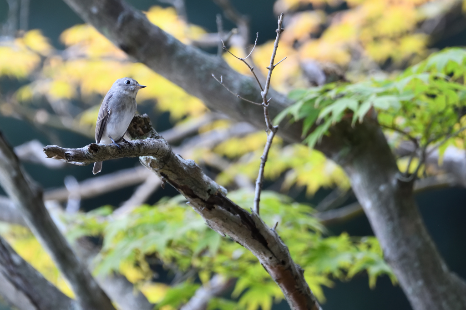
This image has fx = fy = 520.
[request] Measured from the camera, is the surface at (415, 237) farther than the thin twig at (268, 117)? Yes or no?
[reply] Yes.
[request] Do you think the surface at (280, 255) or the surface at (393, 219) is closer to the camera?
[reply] The surface at (280, 255).
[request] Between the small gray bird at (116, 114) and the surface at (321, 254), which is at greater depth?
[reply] The surface at (321, 254).
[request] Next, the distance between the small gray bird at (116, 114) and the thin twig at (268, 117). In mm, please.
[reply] 194 mm.
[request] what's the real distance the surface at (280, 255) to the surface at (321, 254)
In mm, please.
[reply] 275 mm.
